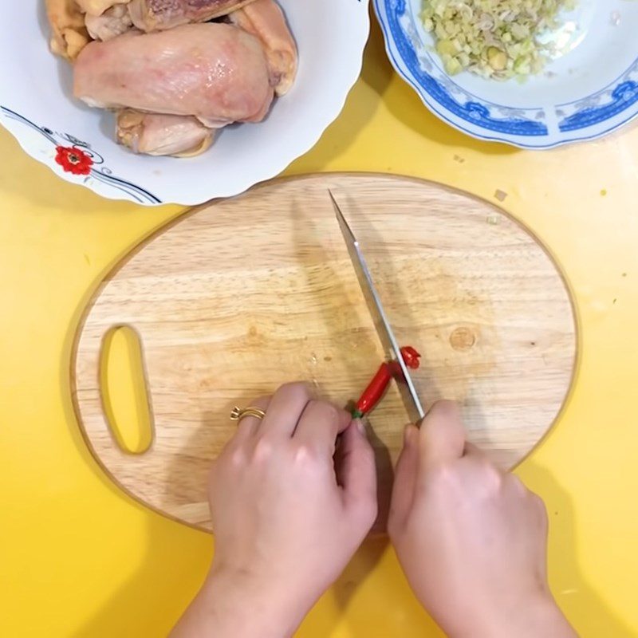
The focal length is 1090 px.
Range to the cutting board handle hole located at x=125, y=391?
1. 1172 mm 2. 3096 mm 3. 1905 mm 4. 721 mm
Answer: 4
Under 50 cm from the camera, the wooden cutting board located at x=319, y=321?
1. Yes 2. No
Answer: 2
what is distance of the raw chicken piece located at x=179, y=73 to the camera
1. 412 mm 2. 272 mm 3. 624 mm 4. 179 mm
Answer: 3
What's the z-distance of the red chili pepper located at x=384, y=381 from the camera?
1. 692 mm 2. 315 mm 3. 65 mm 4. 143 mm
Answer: 1
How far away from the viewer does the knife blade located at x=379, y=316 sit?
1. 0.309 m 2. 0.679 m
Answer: 2
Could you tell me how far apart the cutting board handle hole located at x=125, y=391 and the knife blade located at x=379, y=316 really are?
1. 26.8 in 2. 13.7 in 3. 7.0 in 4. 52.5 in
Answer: 3
